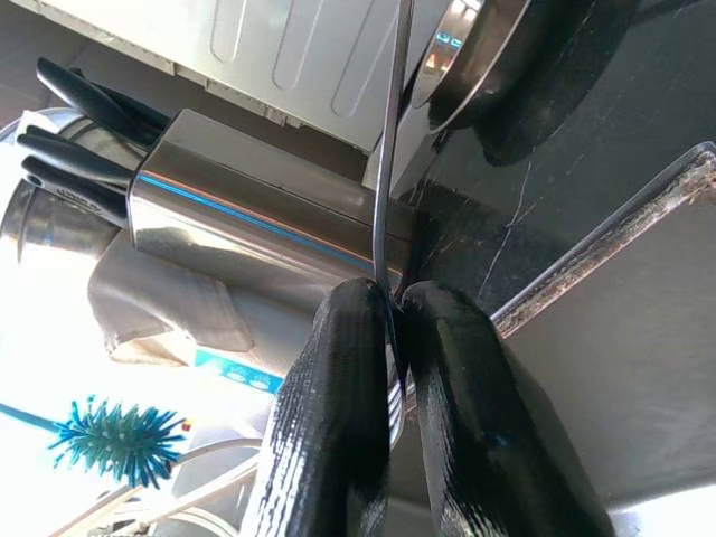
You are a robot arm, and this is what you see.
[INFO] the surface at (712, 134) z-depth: 14.6 centimeters
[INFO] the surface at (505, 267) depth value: 24.6 centimeters
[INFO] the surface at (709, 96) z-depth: 15.4 centimeters
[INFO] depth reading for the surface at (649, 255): 17.9 centimeters
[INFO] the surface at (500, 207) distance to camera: 28.0 centimeters
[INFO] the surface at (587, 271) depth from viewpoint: 19.3 centimeters
